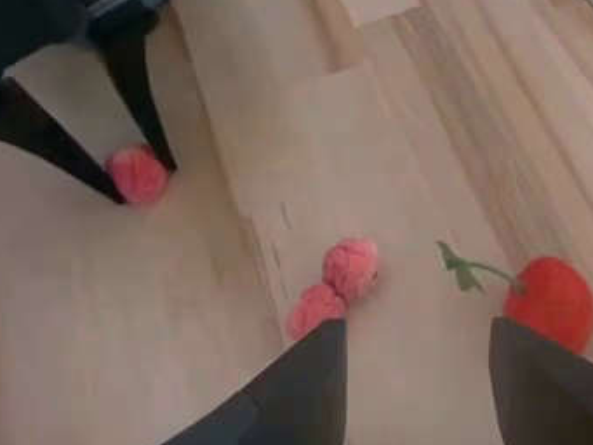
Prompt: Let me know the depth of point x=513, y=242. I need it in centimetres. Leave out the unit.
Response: 25.7

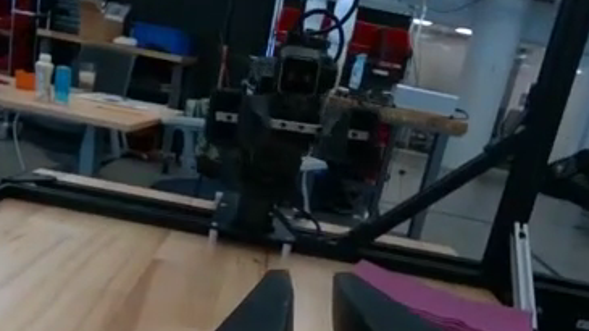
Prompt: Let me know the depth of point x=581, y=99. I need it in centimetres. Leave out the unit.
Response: 480.3

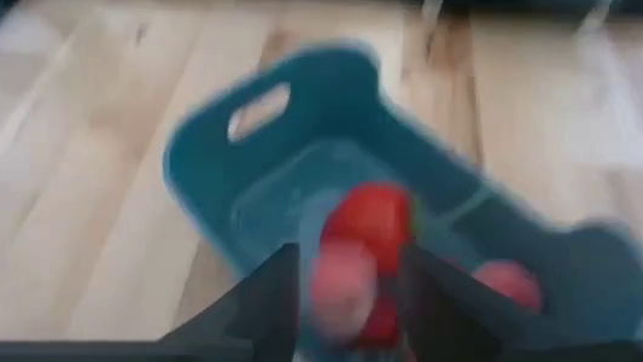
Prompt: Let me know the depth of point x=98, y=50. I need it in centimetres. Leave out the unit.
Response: 26.4

